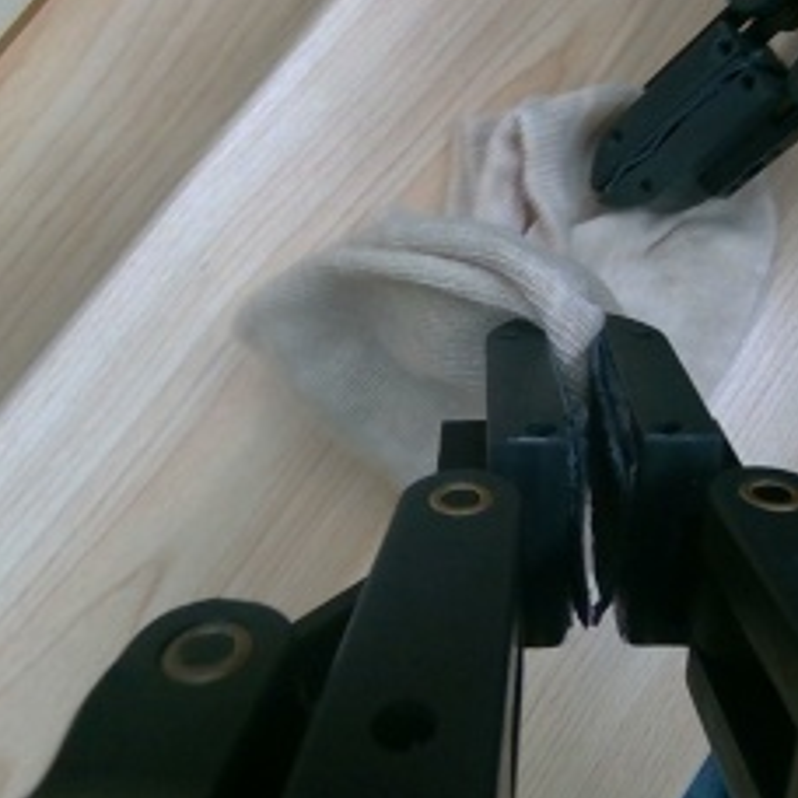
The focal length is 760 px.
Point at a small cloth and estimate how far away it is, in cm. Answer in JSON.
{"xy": [362, 306], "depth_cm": 13.4}
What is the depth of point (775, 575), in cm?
6.2
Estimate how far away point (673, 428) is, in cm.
8.0
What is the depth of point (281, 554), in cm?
16.0
